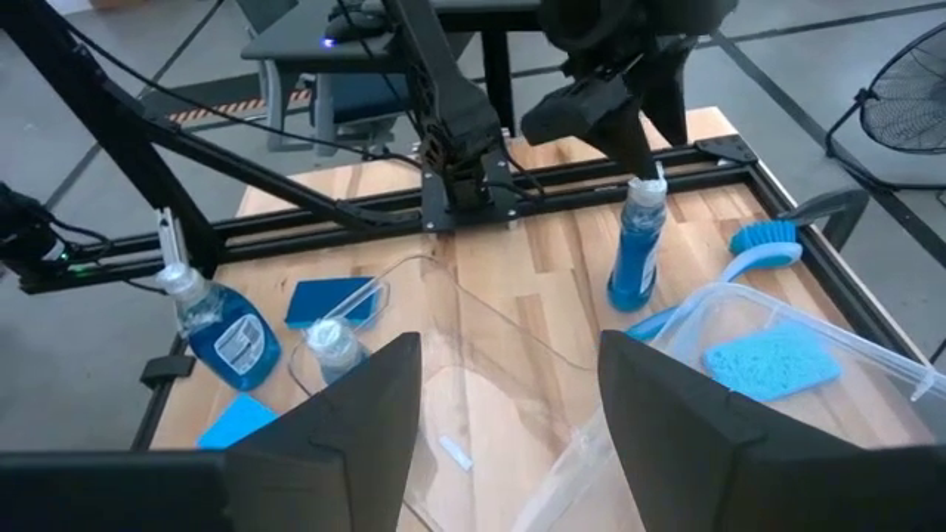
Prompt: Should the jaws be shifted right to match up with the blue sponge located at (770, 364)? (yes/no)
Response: yes

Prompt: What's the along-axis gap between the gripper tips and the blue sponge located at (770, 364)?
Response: 11.4 in

